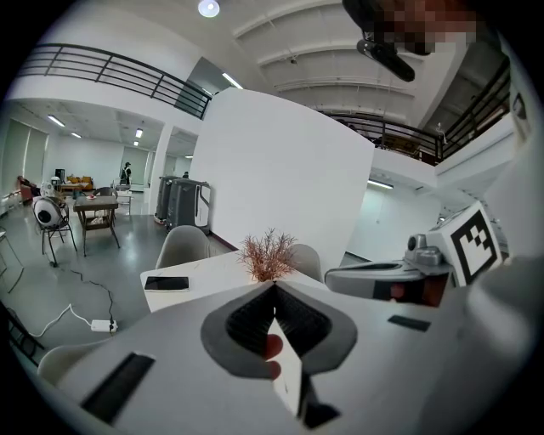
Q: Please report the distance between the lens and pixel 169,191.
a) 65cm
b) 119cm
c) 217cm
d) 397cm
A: c
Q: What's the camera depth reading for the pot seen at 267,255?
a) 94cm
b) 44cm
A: b
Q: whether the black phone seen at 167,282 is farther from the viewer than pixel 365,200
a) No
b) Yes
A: a
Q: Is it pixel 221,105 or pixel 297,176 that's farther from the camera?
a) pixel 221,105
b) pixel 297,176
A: a
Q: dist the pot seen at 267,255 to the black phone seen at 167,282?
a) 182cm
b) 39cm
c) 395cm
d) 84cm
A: b
